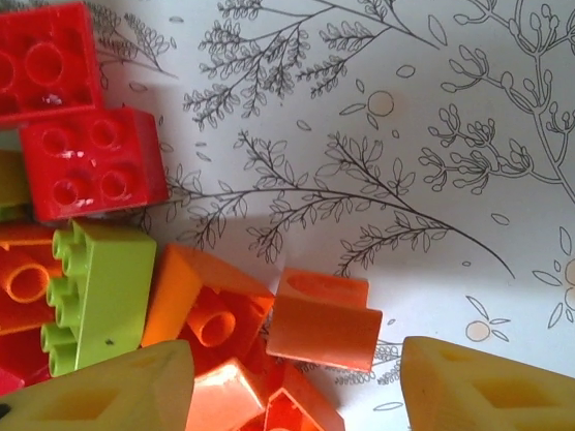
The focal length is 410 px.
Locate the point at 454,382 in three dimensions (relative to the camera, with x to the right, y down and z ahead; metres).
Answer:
(0.028, 0.028, 0.069)

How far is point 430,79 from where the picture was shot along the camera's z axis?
0.449 ft

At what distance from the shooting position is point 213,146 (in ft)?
0.474

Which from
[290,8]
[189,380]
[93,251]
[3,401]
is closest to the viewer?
[3,401]

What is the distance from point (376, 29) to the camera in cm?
13.6

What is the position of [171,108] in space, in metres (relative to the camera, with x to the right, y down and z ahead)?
(-0.042, -0.039, 0.144)

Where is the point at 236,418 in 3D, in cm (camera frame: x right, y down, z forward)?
(-1.5, 6.1, 12.3)

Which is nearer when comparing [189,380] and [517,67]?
[189,380]

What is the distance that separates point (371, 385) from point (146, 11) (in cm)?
15.8

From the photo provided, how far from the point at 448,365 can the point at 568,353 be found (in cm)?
10.4

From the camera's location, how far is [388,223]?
0.473ft

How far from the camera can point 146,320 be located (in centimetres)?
13.2

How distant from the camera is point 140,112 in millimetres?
132

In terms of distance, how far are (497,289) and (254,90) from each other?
4.44 inches

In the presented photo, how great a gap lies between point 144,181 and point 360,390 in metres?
0.108

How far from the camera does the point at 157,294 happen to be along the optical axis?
0.433ft

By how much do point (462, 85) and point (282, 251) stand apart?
0.282 feet

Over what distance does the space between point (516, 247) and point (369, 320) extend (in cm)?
6.6

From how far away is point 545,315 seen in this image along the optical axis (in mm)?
145

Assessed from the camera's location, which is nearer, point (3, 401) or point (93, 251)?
point (3, 401)

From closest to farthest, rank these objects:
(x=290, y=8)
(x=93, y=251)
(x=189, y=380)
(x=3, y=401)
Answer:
(x=3, y=401) → (x=189, y=380) → (x=93, y=251) → (x=290, y=8)

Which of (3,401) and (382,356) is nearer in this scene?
(3,401)

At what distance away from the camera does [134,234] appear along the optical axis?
132mm
